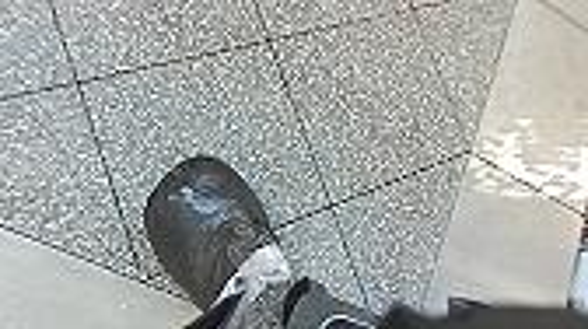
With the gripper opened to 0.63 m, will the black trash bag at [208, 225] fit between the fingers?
Yes.
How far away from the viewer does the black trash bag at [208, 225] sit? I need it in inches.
27.9
